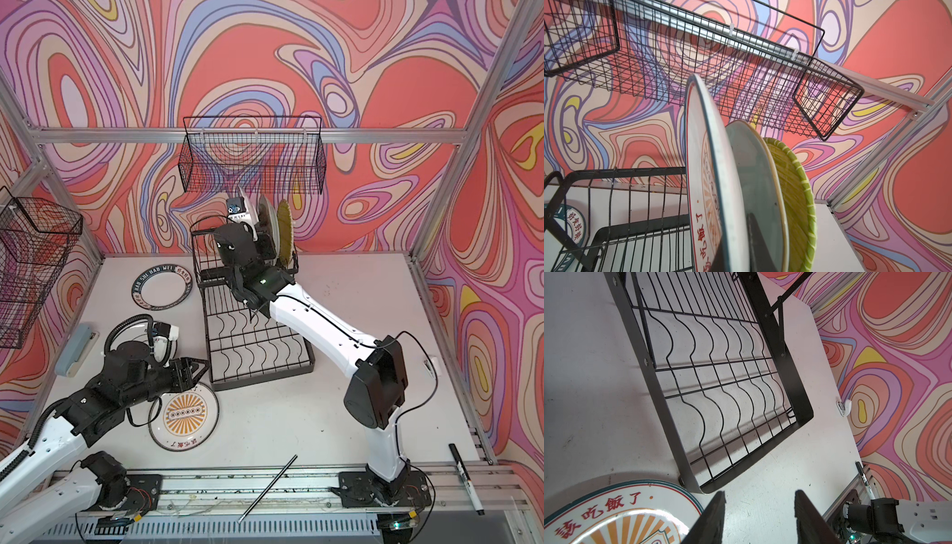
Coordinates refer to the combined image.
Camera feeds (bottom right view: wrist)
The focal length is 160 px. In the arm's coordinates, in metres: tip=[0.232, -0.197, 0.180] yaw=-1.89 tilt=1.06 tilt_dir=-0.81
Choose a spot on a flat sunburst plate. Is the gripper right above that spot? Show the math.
Flat sunburst plate: at (606, 515)
Where the gripper would land: (693, 494)
Offset right in the picture ≈ -0.067 m
Offset up in the picture ≈ -0.017 m
Picture right, in the arm's axes = (cos(yaw), sin(yaw)) = (cos(-1.89), sin(-1.89)) = (-0.314, -0.949)
Picture up, in the arm's axes = (-sin(yaw), cos(yaw)) = (0.949, -0.314)
Move = offset right · picture right + offset up · picture up = -0.067 · (-0.314, -0.949) + (-0.017) · (0.949, -0.314) = (0.005, 0.069) m
Target = tip + move = (0.232, -0.197) + (0.005, 0.069) = (0.237, -0.128) m
Distance to move = √(0.005² + 0.069²) = 0.069 m
Lined up (within 0.02 m)? 0.069 ≥ 0.02, so no
